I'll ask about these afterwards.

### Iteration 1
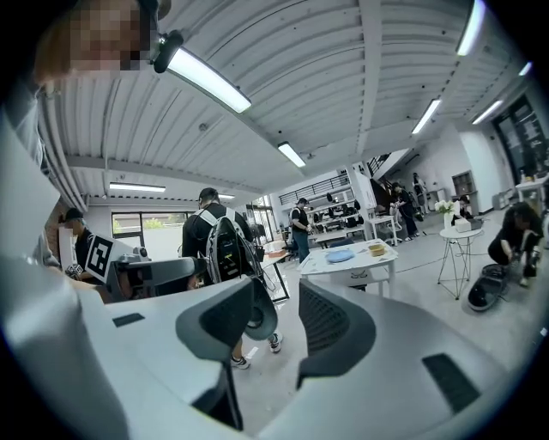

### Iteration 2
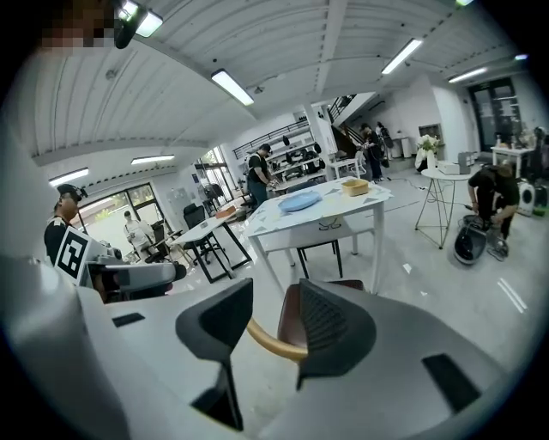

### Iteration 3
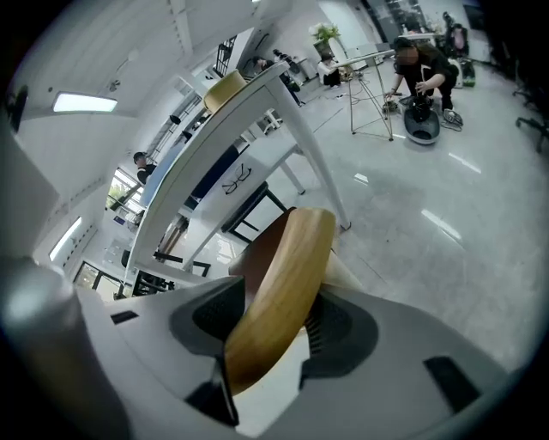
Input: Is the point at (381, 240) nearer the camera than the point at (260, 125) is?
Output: yes
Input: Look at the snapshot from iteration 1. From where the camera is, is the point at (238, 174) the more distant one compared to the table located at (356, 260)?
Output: yes
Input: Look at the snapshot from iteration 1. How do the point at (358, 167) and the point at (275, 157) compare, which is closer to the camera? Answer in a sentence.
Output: The point at (275, 157) is in front.
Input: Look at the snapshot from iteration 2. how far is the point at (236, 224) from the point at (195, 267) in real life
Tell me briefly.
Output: Best guess: 1.75 meters.
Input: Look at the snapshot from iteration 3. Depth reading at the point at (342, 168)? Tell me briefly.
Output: 0.94 meters.
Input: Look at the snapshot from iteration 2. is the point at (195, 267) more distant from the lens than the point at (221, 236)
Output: no
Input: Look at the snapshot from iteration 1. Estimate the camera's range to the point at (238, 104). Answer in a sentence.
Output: The depth is 1.09 meters.
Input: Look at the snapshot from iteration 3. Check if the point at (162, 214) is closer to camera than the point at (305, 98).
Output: yes
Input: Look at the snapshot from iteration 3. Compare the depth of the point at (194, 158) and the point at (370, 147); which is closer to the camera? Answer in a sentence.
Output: That's the point at (194, 158).
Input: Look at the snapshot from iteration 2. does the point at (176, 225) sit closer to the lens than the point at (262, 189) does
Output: no
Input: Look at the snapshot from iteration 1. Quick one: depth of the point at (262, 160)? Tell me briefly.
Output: Somewhere near 3.07 meters.
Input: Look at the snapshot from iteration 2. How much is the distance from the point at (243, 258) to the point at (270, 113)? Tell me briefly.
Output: Estimated: 3.88 meters.
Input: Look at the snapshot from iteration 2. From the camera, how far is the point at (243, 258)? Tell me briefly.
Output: Close to 1.89 meters.
